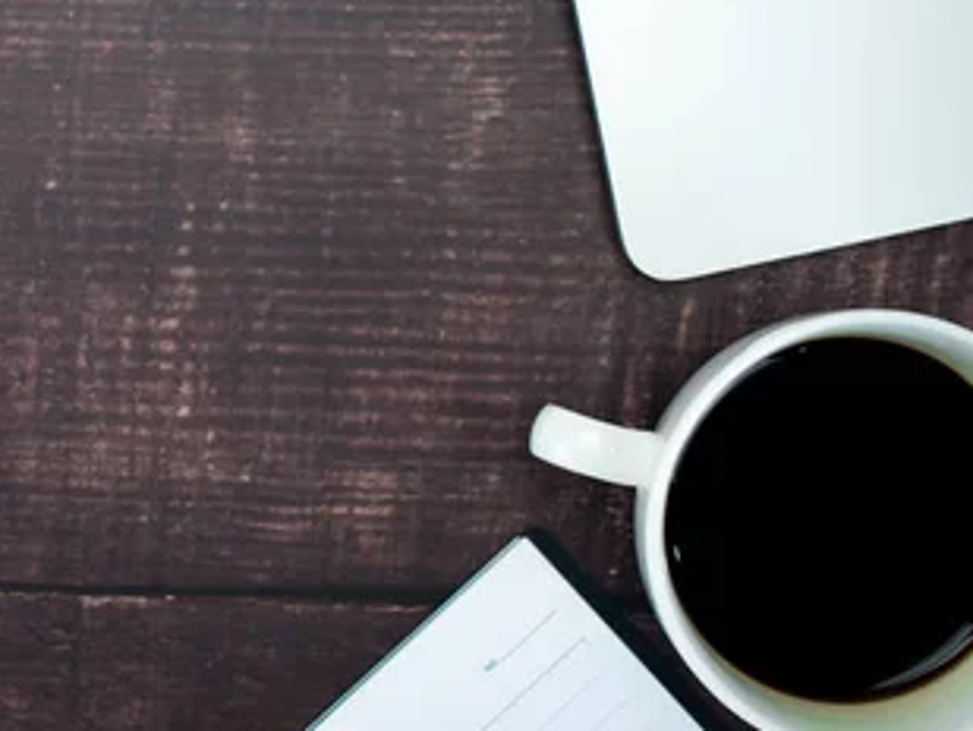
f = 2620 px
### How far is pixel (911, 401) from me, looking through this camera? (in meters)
0.522 meters.

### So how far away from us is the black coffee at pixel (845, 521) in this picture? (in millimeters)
531 millimeters.

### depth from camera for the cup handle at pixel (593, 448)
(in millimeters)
506 millimeters.

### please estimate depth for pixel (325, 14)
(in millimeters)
554 millimeters.

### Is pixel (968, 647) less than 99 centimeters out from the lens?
Yep.

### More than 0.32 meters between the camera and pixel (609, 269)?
Yep.

